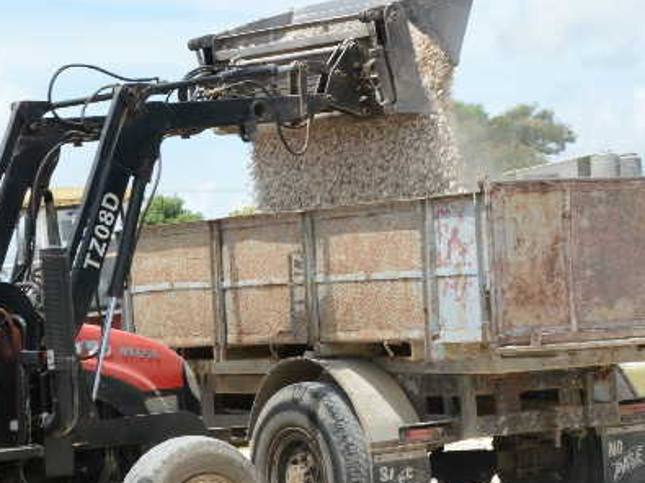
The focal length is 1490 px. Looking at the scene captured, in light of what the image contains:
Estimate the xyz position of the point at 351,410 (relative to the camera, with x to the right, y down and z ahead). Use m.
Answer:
(0.18, 1.05, 9.36)

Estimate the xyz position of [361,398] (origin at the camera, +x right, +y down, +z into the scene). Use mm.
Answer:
(239, 972, 9274)

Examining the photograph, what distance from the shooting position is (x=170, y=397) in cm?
889

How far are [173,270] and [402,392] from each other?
232 centimetres

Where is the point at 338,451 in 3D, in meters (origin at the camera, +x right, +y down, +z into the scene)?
(0.10, 1.28, 9.14)

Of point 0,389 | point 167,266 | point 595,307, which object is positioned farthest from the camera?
point 167,266

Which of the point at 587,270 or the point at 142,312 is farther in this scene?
the point at 142,312

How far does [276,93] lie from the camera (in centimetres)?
1000

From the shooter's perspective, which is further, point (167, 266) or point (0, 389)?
point (167, 266)

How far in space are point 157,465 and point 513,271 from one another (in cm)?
242

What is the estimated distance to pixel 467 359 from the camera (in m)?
9.05

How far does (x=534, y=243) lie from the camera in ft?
29.2

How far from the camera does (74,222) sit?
8622 mm

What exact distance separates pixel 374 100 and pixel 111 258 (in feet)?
7.13

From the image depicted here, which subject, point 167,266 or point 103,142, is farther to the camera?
point 167,266

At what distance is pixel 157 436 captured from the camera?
27.9 feet

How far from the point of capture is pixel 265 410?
9800 mm

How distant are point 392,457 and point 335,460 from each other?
0.35 meters

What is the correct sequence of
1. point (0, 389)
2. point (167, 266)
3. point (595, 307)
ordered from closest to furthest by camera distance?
point (0, 389)
point (595, 307)
point (167, 266)

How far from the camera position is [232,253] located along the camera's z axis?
414 inches

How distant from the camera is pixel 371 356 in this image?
383 inches

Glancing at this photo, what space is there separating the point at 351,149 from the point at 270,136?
823 mm

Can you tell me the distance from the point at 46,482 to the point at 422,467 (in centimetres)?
234
